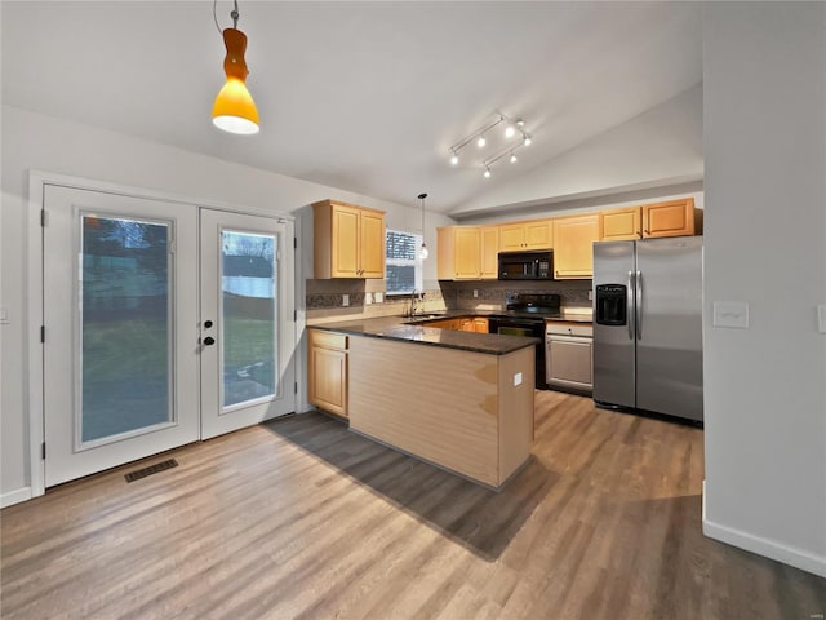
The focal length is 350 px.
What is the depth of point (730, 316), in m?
1.853
